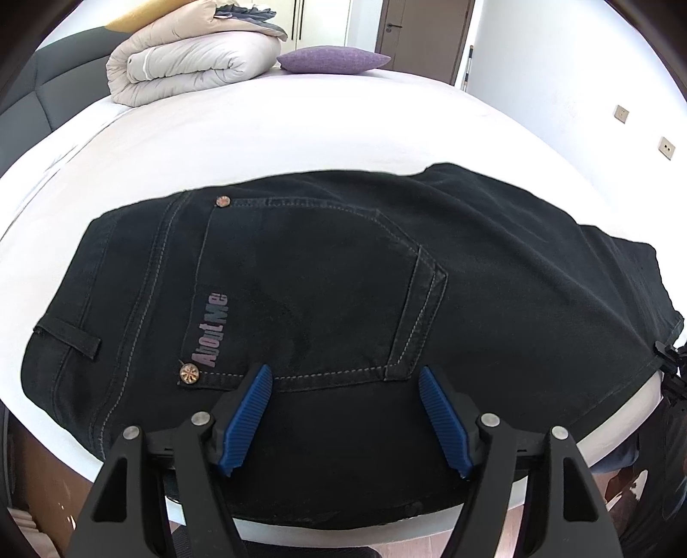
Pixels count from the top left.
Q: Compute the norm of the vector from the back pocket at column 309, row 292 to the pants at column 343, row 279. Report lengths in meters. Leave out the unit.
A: 0.019
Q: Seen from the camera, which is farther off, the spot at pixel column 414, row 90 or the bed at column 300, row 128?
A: spot at pixel column 414, row 90
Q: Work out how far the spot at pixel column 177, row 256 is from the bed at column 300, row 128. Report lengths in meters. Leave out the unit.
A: 0.299
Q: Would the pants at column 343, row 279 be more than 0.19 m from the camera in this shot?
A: No
